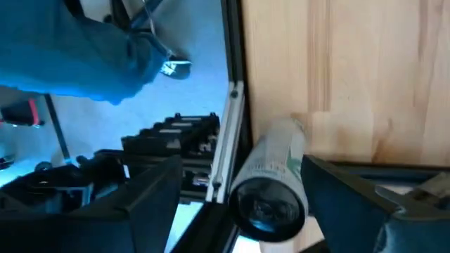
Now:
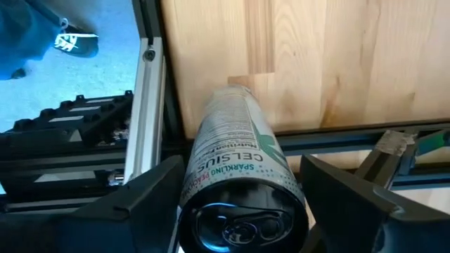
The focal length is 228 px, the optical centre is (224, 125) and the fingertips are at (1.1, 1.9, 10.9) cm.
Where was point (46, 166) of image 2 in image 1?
[158, 163]
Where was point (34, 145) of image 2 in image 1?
[151, 147]
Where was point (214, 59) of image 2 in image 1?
[281, 99]
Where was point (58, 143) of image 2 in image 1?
[166, 148]
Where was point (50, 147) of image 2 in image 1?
[160, 150]
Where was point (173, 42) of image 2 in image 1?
[251, 85]
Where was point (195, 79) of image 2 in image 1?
[265, 112]
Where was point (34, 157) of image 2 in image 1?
[152, 155]
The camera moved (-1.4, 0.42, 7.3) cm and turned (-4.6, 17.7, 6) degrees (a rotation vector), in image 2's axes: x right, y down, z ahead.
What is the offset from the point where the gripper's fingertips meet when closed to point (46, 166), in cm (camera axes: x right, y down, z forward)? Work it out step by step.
Same point in image 1: (158, 163)
Lens distortion: small, but the parallax is too slight for a reliable depth
Estimated depth ~ 24.7 cm
Right of the camera ~ -19.6 cm
Down from the camera ~ 4.5 cm
Offset = (right, down, depth) - fingertips = (-19.6, 4.5, 24.7) - (1.1, 1.9, 10.9) = (-20.7, 2.6, 13.8) cm
Would the fingertips close on that exact spot? no
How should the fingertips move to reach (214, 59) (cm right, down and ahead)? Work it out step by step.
Same point in image 1: (281, 99)
Lens distortion: small
Without the rotation = (281, 99) rotated by (4.6, -17.7, -6) degrees = (206, 79)
Parallax in y = 79 - 59 = 20 px
Pixels from centre = 79 - 125 = -46 px
Depth = (focal length * move down - pixels from centre * move ahead) / parallax = (228 * 0.42 - (-46) * 7.3) / 20 = (95.76 - (-335.8)) / 20 = 431.56 / 20 = 21.6 cm
Right of the camera = (x - centre x) * depth / focal length = (214 - 224) * 21.6 / 228 = -0.9 cm
Down from the camera = (y - centre y) * depth / focal length = (59 - 125) * 21.6 / 228 = -6.3 cm
Offset = (right, down, depth) - fingertips = (-0.9, -6.3, 21.6) - (1.1, 1.9, 10.9) = (-2.0, -8.2, 10.7) cm
Would the fingertips close on that exact spot? no
